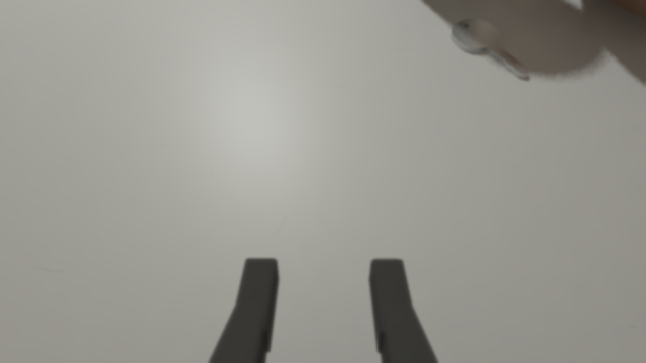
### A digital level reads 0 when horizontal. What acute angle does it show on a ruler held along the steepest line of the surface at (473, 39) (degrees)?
0 deg

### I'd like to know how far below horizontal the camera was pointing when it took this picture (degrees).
58 deg

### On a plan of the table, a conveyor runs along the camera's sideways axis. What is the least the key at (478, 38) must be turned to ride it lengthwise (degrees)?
60 deg

